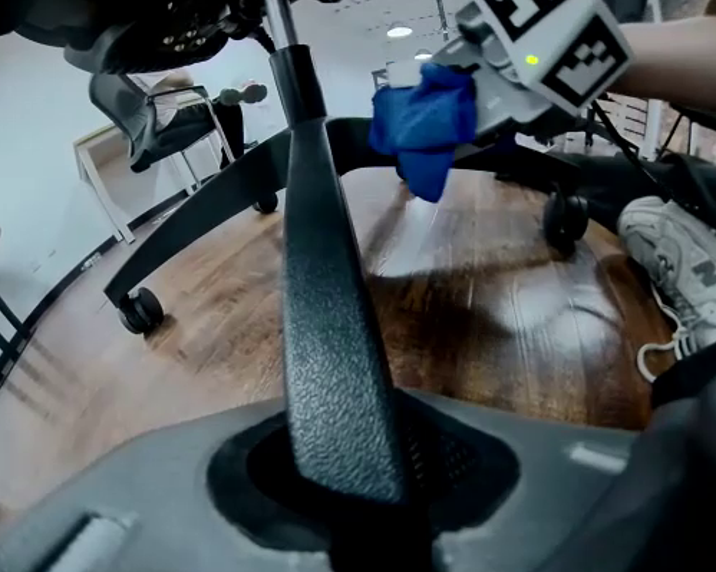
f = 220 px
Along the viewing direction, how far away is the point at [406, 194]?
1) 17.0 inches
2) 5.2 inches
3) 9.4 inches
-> 1
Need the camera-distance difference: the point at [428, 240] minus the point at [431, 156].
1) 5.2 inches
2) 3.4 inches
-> 1
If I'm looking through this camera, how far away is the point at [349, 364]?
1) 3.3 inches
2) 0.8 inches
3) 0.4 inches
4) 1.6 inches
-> 1
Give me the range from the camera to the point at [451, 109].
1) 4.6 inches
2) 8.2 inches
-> 1
